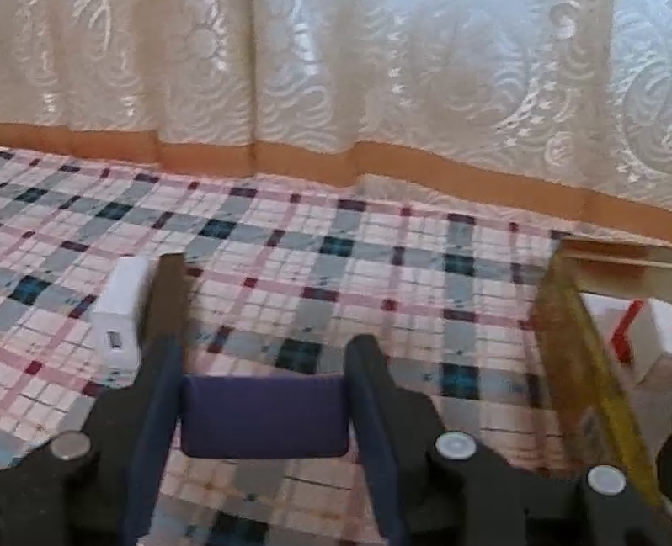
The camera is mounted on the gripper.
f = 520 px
Operator: Estimate how far from the lens the tin at (582, 358) is. Use a full sentence.
Robot: The tin at (582, 358) lies at roughly 0.224 m from the camera.
Operator: Work out how far the white charger at (120, 320) is from the camera's viewpoint. Use a full sentence.
Robot: The distance between the lens and the white charger at (120, 320) is 0.220 m.
Operator: What's the length of the vector from the white charger at (120, 320) to the tin at (582, 358)? Use a full sentence.
Robot: Going straight from the white charger at (120, 320) to the tin at (582, 358) covers 0.217 m.
Operator: How far into the scene is the point at (302, 170), counting from the camera? Use a full sentence.
Robot: Seen from the camera, the point at (302, 170) lies at a depth of 0.410 m.
Operator: What depth does the camera see the small dark purple block at (267, 418) at? Use a full sentence.
Robot: From where the picture was taken, the small dark purple block at (267, 418) is about 0.109 m away.
Operator: Of the point at (248, 141) and the point at (286, 42), which one is farther from the camera? Use a full sentence.
Robot: Between the point at (286, 42) and the point at (248, 141), the one lying at greater depth is the point at (248, 141).
Operator: Range to the point at (91, 10)? Use a full sentence.
Robot: From where the picture was taken, the point at (91, 10) is about 0.348 m away.
